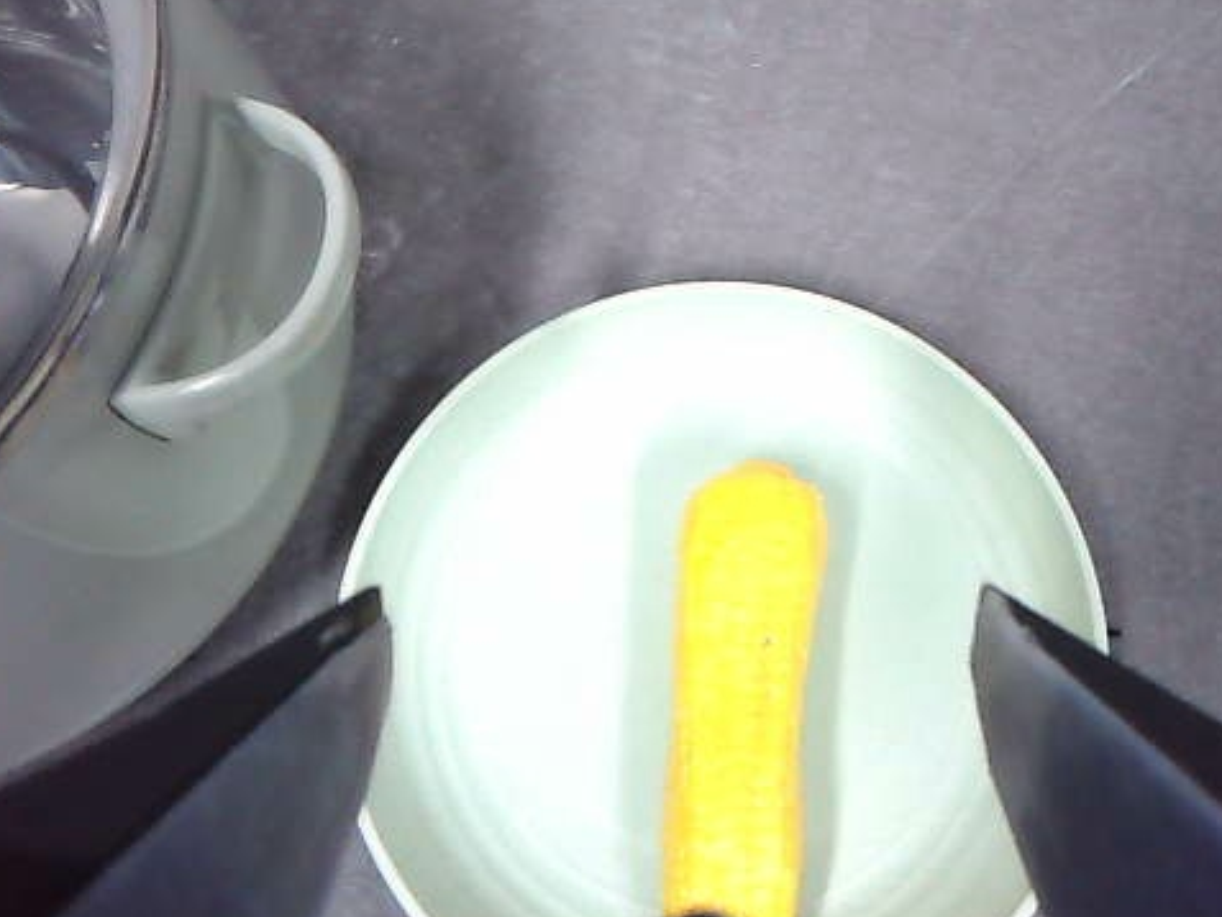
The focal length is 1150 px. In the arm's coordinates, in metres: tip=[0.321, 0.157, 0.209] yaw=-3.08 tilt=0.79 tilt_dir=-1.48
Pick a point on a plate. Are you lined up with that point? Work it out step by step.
Plate: at (513, 605)
Going straight down, the gripper lands at: (696, 768)
Error right in the picture ≈ -0.052 m
Error up in the picture ≈ 0.047 m
Picture right, in the arm's axes = (cos(yaw), sin(yaw)) = (cos(-3.08), sin(-3.08)) = (-0.998, -0.062)
Picture up, in the arm's axes = (-sin(yaw), cos(yaw)) = (0.062, -0.998)
Move = error right × picture right + error up × picture up = -0.052 × (-0.998, -0.062) + 0.047 × (0.062, -0.998) = (0.055, -0.044) m
Target = tip + move = (0.321, 0.157) + (0.055, -0.044) = (0.376, 0.113) m
Length of the move = √(0.055² + (-0.044)²) = 0.070 m
Lined up (within 0.02 m)? 0.070 ≥ 0.02, so no
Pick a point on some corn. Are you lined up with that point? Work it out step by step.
Corn: at (741, 680)
Going straight down, the gripper lands at: (696, 768)
Error right in the picture ≈ 0.010 m
Error up in the picture ≈ 0.020 m
Picture right, in the arm's axes = (cos(yaw), sin(yaw)) = (cos(-3.08), sin(-3.08)) = (-0.998, -0.062)
Picture up, in the arm's axes = (-sin(yaw), cos(yaw)) = (0.062, -0.998)
Move = error right × picture right + error up × picture up = 0.010 × (-0.998, -0.062) + 0.020 × (0.062, -0.998) = (-0.009, -0.021) m
Target = tip + move = (0.321, 0.157) + (-0.009, -0.021) = (0.312, 0.136) m
Length of the move = √((-0.009)² + (-0.021)²) = 0.023 m
Lined up (within 0.02 m)? 0.023 ≥ 0.02, so no
